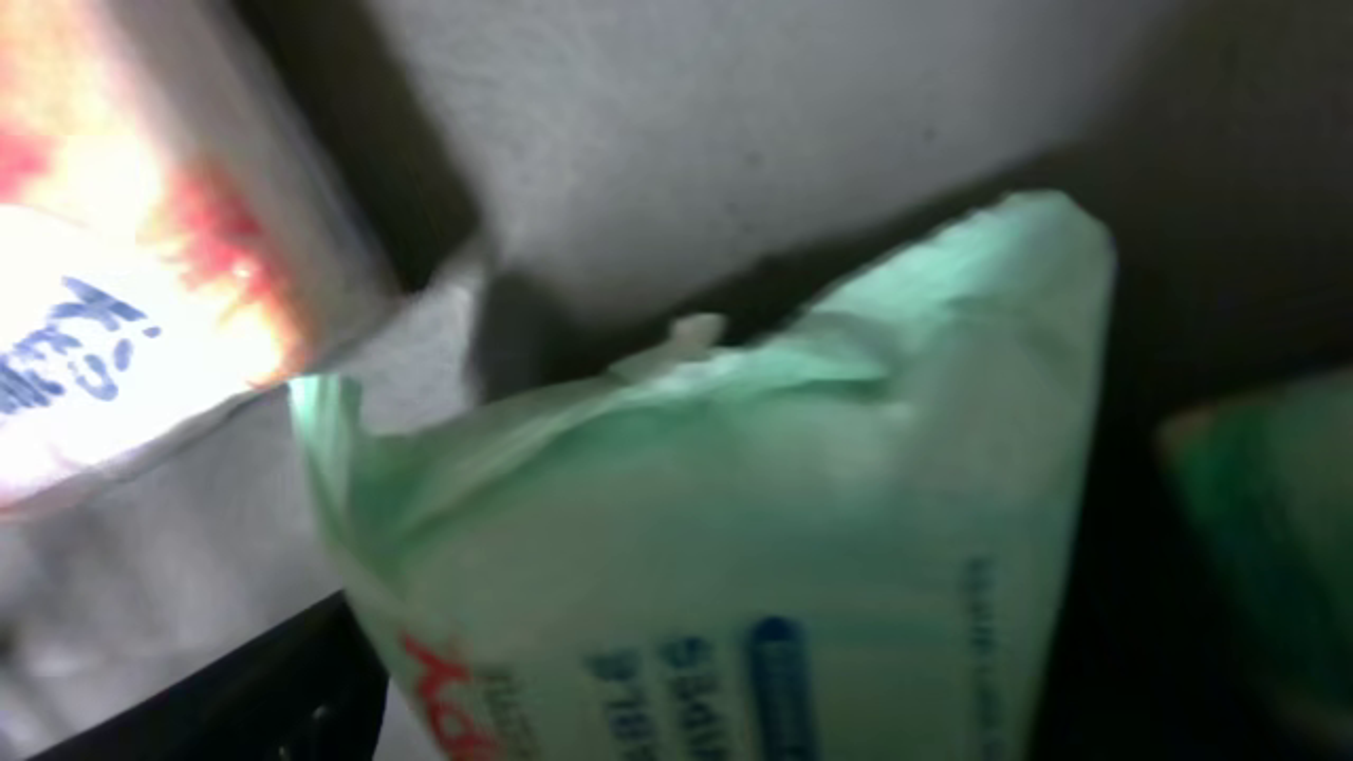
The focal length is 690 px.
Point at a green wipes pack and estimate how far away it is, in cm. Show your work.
Pixel: (711, 559)
Edge pixels: (372, 642), (1083, 459)
Apparent span = √((1083 - 372)² + (642 - 459)²) = 734 px
Actual span ≈ 6.5 cm
Distance = focal length × actual span / apparent span = 690 × 6.5 / 734 = 6.1 cm
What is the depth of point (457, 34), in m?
0.069
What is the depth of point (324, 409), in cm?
6.6
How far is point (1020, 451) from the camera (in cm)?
5.7
